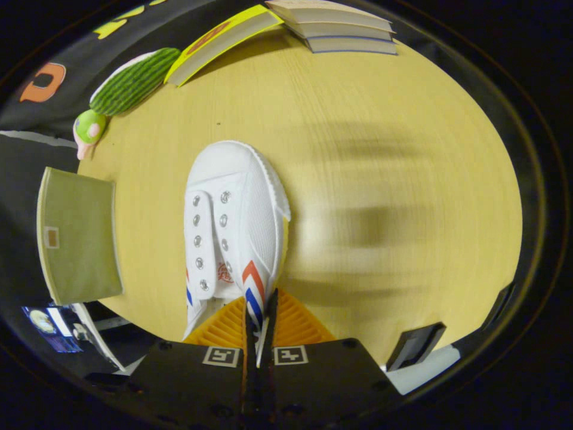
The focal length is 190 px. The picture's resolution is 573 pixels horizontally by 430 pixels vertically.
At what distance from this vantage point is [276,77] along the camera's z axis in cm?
20.4

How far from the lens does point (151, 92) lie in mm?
284

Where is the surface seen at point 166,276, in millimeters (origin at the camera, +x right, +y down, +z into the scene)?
(-169, 103, 222)

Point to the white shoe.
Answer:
(233, 221)

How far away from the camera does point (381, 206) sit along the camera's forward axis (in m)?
0.17

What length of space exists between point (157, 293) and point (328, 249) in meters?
0.27

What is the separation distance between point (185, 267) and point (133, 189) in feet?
0.64

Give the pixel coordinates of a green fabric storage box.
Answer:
(78,236)

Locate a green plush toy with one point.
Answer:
(129, 83)

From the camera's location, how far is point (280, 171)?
195 millimetres

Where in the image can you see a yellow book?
(221, 42)

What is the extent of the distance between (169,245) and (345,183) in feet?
0.77

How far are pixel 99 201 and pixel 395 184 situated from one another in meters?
0.49

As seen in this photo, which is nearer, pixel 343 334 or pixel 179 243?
pixel 343 334

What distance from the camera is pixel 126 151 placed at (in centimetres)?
28.1

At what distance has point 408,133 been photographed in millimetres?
163

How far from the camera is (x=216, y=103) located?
0.23 metres

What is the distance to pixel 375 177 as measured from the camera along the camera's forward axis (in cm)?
17.1

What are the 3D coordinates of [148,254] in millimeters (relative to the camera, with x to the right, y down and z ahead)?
(-209, 70, 233)

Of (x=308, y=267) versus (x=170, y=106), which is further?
(x=170, y=106)

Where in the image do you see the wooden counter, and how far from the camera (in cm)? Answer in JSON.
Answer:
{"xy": [379, 149], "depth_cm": 17.2}

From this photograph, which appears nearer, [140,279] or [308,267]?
[308,267]
